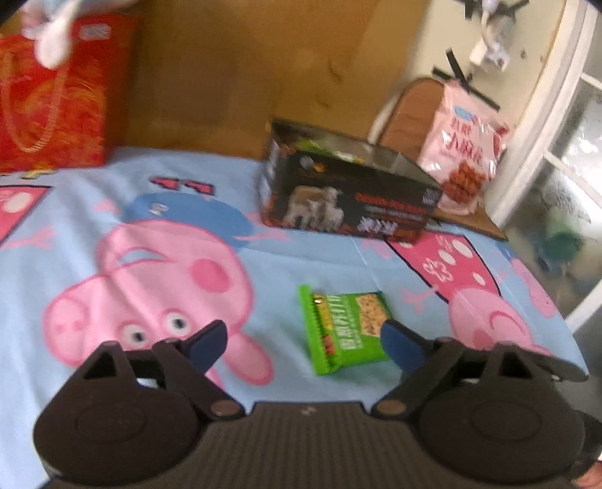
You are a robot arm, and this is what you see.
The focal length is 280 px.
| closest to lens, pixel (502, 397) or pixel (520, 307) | Pixel (502, 397) |
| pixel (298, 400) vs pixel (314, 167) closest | Pixel (298, 400) |
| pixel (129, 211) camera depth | 9 inches |
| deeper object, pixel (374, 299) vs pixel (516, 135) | Pixel (516, 135) |
